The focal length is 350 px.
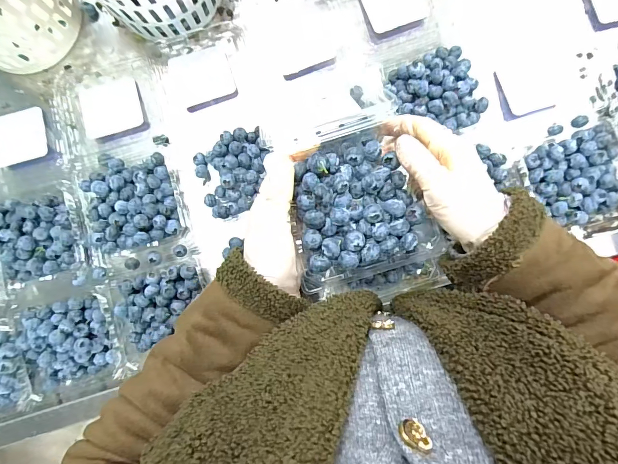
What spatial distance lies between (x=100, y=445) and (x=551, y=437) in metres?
0.302

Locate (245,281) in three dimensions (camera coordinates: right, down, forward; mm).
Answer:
(-47, 36, 261)

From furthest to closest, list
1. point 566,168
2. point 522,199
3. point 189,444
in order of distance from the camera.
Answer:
point 566,168 > point 522,199 > point 189,444

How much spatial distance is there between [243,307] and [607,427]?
0.212 meters

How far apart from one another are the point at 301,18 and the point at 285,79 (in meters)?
0.080

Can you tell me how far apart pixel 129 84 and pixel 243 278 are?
32.9 centimetres

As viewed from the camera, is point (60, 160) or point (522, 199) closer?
point (522, 199)

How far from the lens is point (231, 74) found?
1.456 ft

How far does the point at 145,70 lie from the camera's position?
0.438 m

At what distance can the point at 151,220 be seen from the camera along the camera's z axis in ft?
1.301

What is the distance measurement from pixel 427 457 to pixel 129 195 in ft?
1.233

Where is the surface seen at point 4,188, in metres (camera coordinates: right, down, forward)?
(-0.396, -0.057, 0.461)

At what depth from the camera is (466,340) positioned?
0.209m

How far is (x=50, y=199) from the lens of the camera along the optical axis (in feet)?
1.385

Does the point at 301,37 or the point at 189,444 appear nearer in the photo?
the point at 189,444

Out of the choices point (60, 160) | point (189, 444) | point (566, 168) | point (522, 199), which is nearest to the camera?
point (189, 444)

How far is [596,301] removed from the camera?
0.244 meters

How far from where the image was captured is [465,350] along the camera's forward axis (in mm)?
201

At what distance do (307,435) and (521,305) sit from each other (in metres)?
0.158

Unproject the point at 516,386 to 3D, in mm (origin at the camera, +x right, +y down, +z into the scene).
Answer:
(104, 78, 178)

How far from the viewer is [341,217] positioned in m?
0.276

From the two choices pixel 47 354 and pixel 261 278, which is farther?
pixel 47 354

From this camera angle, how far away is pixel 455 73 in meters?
0.390
